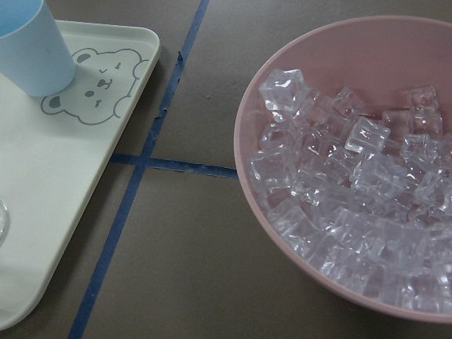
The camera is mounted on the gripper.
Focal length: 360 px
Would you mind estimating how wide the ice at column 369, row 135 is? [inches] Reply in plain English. Width-wise, the ice at column 369, row 135 comes in at 1.0 inches.
